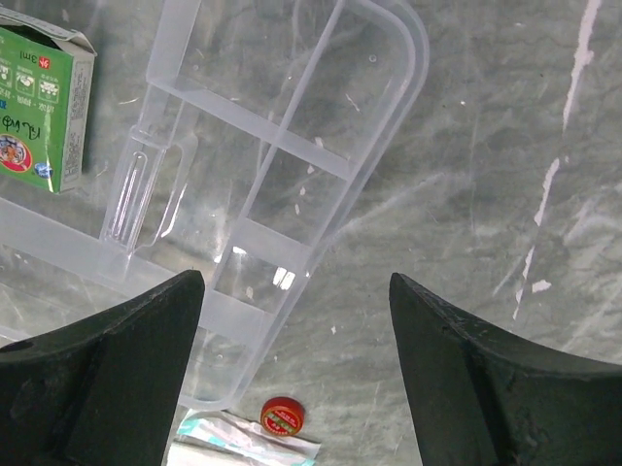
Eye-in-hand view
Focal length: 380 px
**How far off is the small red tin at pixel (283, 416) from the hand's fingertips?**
0.116 m

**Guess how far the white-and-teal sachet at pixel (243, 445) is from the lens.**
0.235 m

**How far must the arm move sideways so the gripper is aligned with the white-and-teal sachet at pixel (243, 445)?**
Left: 0.042 m

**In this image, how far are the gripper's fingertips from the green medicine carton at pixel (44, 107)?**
0.120 m

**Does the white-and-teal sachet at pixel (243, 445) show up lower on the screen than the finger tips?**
Yes

